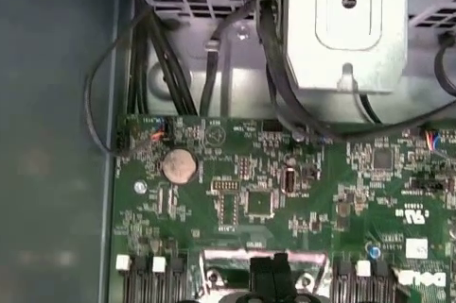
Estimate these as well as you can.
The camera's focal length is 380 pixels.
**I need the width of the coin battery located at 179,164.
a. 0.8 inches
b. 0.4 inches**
a. 0.8 inches

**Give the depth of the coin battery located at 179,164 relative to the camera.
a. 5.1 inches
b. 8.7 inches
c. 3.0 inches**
b. 8.7 inches

